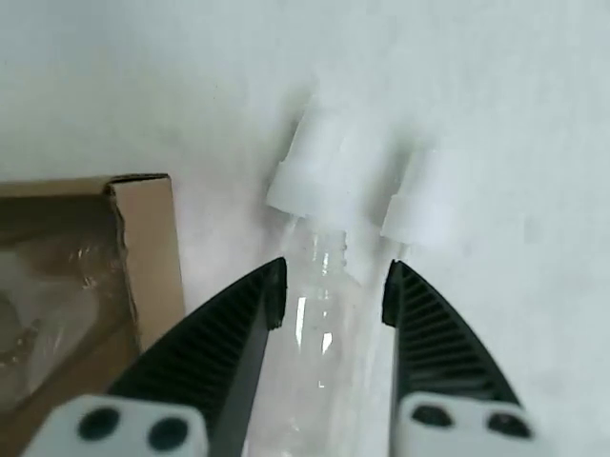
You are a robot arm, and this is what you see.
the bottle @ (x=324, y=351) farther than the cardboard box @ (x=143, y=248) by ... 0.053 m
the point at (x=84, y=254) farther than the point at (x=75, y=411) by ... 0.129 m
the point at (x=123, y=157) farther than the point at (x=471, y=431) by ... 0.121 m
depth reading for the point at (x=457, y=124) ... 0.196 m
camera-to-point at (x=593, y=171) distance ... 0.198 m
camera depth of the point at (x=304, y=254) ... 0.197 m
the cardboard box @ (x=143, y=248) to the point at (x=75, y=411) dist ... 0.081 m
